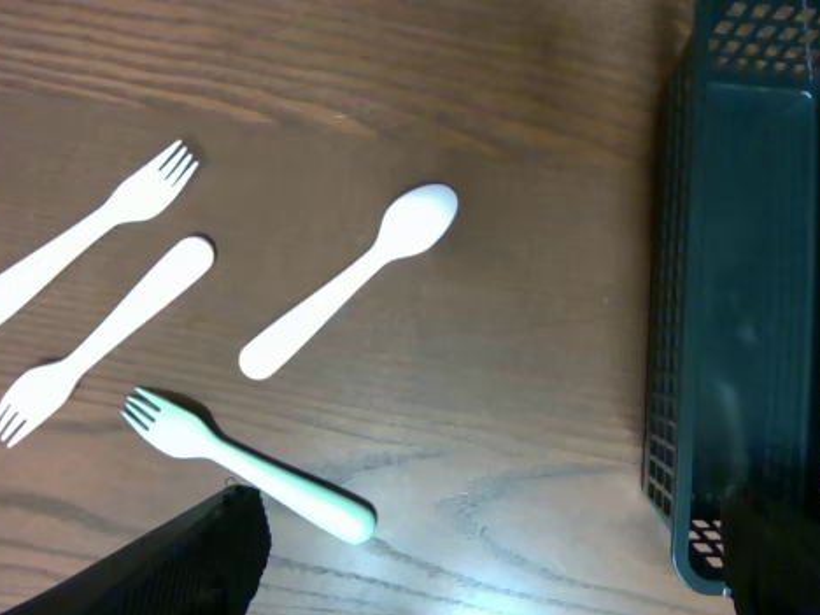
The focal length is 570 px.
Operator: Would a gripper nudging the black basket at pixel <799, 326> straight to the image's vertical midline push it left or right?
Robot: left
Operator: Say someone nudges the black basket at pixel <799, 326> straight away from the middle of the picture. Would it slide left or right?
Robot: right
